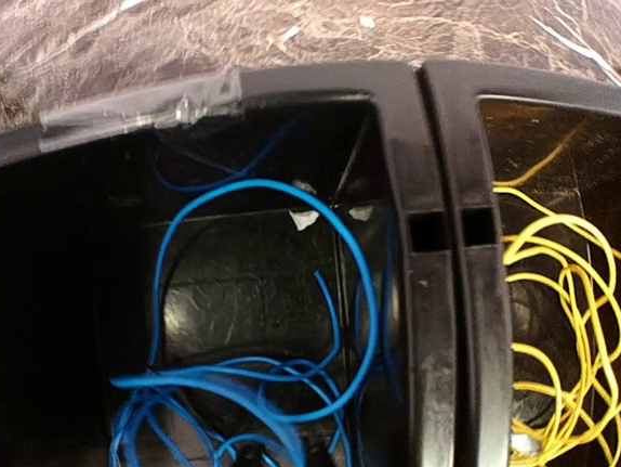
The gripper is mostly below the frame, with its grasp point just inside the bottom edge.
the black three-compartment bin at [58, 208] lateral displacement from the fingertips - left: 6.9cm
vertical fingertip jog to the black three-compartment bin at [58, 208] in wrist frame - up: 6.1cm
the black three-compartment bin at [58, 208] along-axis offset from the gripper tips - 3.6cm
